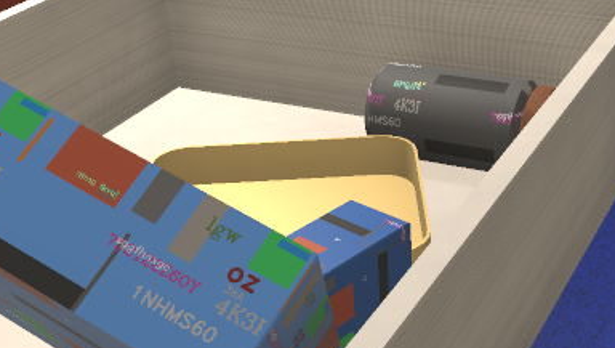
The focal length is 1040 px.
> Of the two, pixel [503, 234] and the box at [72, 233], which is closest to the camera? Use a full sentence.
Comparing pixel [503, 234] with the box at [72, 233], the nearer to the camera is the box at [72, 233].
> Between pixel [508, 190] and pixel [607, 334], what's closest to the camera? Use a full sentence.
Between pixel [508, 190] and pixel [607, 334], the lens is nearest to pixel [508, 190].
> Which is farther out, pixel [47, 74] or pixel [316, 307]? Use a full sentence.
From the camera's viewpoint, the farther of pixel [47, 74] and pixel [316, 307] is pixel [47, 74].
> Estimate the camera's range to pixel [28, 111]. Use a full sentence.
The range from the camera to pixel [28, 111] is 382 millimeters.
> Camera distance of pixel [276, 286]? Use a full sentence.
Seen from the camera, pixel [276, 286] lies at a depth of 341 millimeters.
> If I drew a straight line from pixel [28, 111] to the box at [72, 233], how long would it be? Use a full sentence.
A string stretched from pixel [28, 111] to the box at [72, 233] would measure 53 millimeters.
